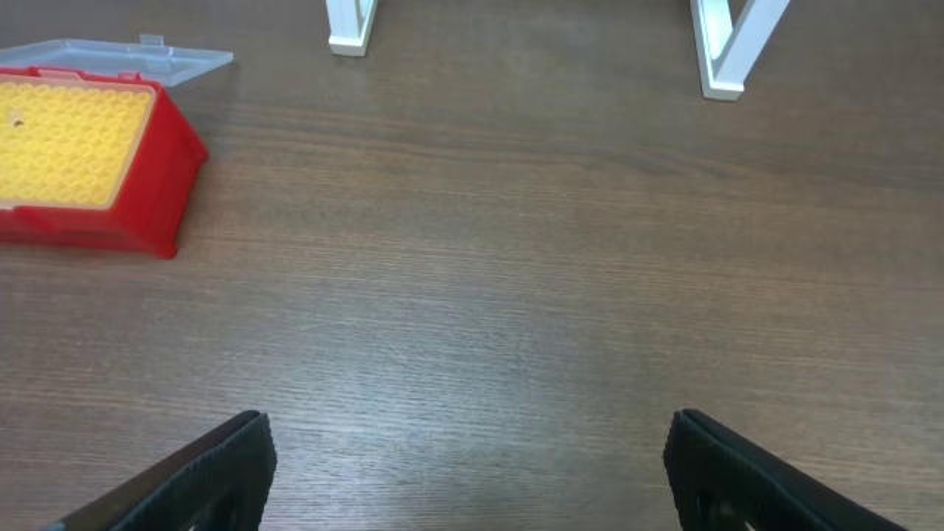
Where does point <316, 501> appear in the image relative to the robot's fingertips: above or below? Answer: below
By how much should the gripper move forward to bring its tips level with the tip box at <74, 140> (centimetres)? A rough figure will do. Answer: 18 cm
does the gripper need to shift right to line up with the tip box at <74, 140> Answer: no
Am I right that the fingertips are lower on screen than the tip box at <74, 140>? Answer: yes
